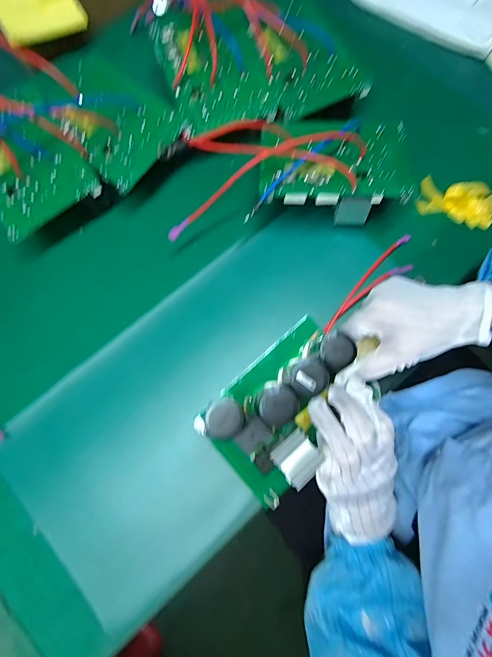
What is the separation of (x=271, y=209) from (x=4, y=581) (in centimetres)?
46.9

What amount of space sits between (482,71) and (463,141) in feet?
0.35

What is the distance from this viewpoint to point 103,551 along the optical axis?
0.34 metres

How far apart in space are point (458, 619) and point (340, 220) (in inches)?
14.21

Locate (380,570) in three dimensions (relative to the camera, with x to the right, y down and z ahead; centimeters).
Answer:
(12.1, 21.8, 31.0)

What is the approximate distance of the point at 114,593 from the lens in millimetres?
321

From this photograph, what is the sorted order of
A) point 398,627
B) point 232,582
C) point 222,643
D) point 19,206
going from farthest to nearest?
point 222,643 → point 232,582 → point 19,206 → point 398,627

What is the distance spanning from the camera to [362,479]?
0.964 feet

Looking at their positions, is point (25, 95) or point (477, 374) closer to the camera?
point (25, 95)

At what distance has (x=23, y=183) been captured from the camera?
0.37 m

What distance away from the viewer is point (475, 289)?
0.30m

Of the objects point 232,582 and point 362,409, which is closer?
point 362,409

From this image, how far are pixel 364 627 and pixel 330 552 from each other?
0.06 metres

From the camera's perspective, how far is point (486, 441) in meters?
0.27

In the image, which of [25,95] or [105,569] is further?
[25,95]

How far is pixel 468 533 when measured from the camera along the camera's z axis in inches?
9.14

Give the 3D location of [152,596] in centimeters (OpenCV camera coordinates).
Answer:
(-8.8, 25.2, 32.5)

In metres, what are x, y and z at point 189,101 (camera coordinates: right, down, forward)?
(-0.065, -0.263, 0.400)

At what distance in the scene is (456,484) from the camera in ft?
0.86

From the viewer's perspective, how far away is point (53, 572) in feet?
1.11

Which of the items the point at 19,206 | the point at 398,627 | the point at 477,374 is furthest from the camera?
the point at 477,374

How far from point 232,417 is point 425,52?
560mm

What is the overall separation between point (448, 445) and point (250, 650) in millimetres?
1386
